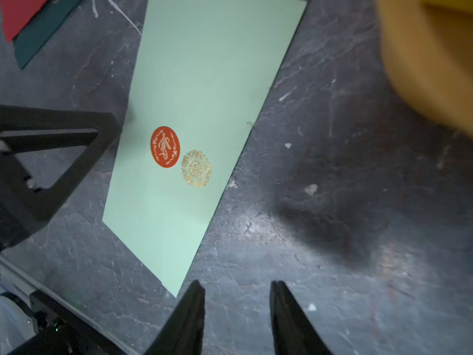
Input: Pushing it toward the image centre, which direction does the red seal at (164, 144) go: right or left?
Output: right
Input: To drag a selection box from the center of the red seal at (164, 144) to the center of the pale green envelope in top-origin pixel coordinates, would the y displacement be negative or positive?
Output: negative
